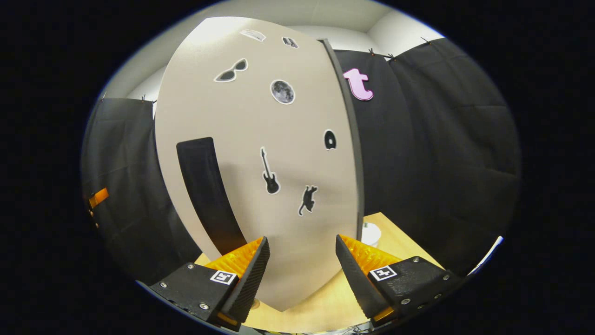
### Find the distance between the point at <386, 142> and the camera. (Unit: inches)
approx. 12.9 inches

### Is the point at <390, 132> less than 28 inches from the camera? Reply YES or NO.
YES

### Does the point at <408, 201> sit beyond the 30 inches mark from the camera? Reply YES or NO.
NO

### Which has more distance from the camera: the point at <404, 228> or the point at <376, 269>?
the point at <404, 228>

### The point at <354, 264> is how far from the camera (inches)?
approx. 3.0 inches

